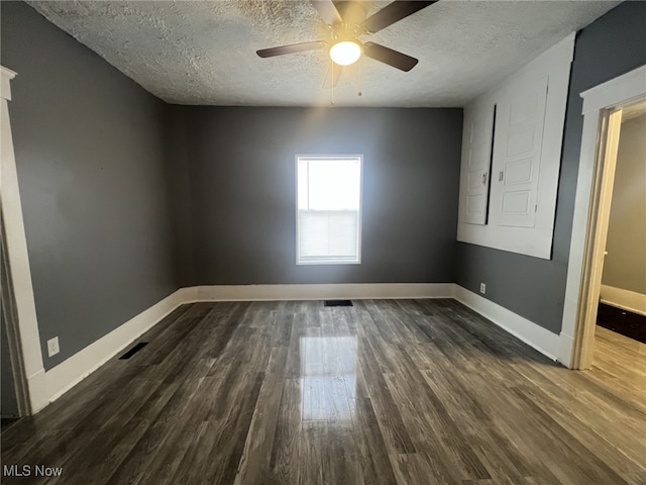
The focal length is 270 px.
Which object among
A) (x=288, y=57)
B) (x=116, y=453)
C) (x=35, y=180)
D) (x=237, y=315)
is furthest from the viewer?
(x=237, y=315)

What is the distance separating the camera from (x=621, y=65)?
1.87 metres

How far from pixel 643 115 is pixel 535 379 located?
3657 millimetres

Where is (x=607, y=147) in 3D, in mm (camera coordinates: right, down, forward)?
(2096, -704, 2012)

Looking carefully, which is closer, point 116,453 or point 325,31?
point 116,453

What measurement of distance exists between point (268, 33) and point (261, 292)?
9.91 feet

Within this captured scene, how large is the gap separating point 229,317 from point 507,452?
285 centimetres

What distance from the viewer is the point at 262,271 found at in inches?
156

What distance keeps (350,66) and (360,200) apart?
172 centimetres

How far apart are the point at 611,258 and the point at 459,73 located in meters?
3.39

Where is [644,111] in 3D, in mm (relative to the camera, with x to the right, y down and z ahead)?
(3705, -1506, 3143)

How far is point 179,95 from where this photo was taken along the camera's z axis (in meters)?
3.33

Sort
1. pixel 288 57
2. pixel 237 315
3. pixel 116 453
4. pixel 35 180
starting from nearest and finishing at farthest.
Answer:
pixel 116 453 → pixel 35 180 → pixel 288 57 → pixel 237 315

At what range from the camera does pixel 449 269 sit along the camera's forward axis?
4070 millimetres

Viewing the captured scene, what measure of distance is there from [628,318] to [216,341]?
4.73m

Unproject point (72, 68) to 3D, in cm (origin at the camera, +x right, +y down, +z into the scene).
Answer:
(-194, -135, 211)

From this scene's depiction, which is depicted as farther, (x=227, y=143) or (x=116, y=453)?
(x=227, y=143)

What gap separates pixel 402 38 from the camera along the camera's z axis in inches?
86.1

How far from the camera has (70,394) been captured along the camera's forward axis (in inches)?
77.1

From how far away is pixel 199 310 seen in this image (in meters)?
3.57

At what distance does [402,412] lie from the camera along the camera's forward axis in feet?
5.75

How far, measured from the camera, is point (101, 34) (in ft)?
6.96

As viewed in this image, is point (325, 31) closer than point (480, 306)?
Yes
